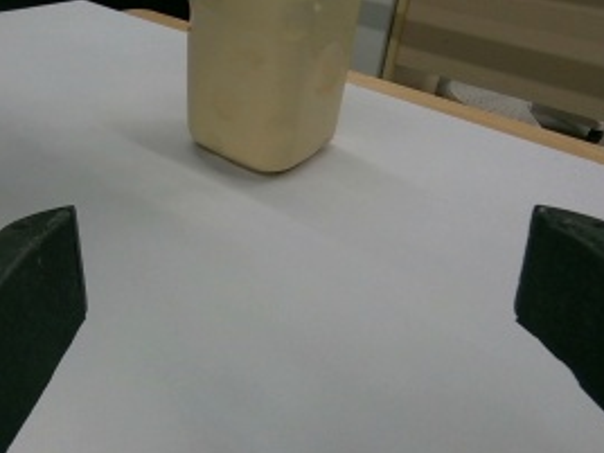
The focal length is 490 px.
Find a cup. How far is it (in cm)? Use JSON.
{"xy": [271, 61], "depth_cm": 25.9}
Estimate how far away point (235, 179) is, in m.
0.30
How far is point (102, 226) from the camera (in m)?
0.25
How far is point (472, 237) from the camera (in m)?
0.27
